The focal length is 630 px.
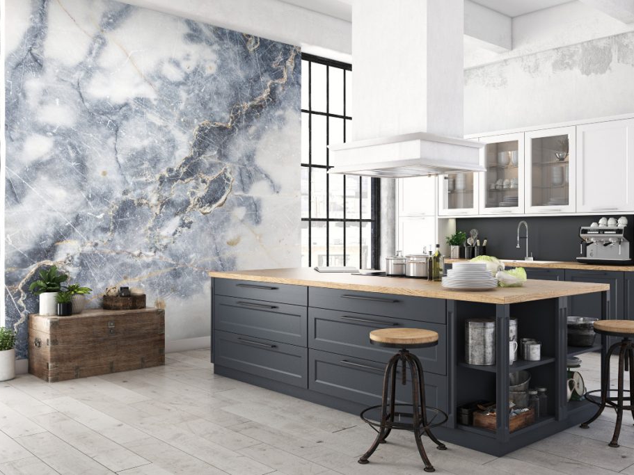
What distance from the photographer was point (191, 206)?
6007mm

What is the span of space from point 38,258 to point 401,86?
3.20 meters

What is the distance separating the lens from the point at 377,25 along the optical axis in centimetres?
419

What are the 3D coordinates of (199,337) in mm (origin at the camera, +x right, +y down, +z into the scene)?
(-1150, 980, 6139)

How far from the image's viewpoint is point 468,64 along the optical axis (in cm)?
754

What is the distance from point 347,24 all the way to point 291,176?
1.90 metres

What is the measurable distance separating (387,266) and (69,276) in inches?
107

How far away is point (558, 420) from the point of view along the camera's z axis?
343cm

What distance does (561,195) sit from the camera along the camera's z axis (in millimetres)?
6315

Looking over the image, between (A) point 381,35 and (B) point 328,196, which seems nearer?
(A) point 381,35

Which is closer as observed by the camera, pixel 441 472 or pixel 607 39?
pixel 441 472

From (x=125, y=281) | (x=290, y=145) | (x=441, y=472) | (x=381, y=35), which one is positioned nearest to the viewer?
(x=441, y=472)

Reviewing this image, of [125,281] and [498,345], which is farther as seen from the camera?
[125,281]

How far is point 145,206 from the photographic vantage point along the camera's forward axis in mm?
5719

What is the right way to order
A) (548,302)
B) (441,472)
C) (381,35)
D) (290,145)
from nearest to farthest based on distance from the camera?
(441,472) < (548,302) < (381,35) < (290,145)

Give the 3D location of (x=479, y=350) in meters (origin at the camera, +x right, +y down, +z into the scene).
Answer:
(0.83, 0.58, 3.19)

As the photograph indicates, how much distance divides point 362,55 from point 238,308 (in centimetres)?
206

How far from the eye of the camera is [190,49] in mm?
5991

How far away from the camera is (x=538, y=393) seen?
3492 millimetres

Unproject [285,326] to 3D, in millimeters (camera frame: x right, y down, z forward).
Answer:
(-217, 616, 4336)

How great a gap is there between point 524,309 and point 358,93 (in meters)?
1.84

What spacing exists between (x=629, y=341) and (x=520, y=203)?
3433 millimetres

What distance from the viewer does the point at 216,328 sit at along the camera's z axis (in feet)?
16.4
